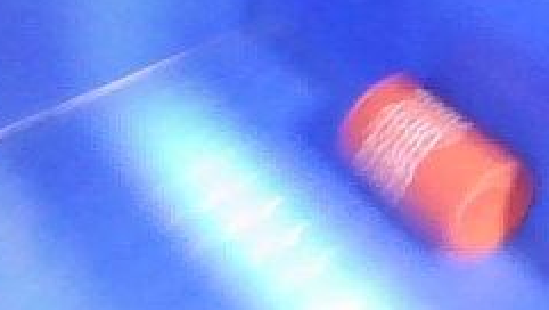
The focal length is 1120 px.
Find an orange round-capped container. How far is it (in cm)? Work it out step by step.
Pixel: (427, 160)
Edge pixels: (352, 107), (514, 228)
Size in the image = sqrt((514 - 352)^2 + (228 - 107)^2) = 202 px
Actual size: about 8.7 cm
Depth = focal length * actual size / size in the image = 1120 * 8.7 / 202 = 48.2 cm
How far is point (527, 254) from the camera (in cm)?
44.8
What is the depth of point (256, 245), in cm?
49.4
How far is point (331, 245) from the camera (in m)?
0.487
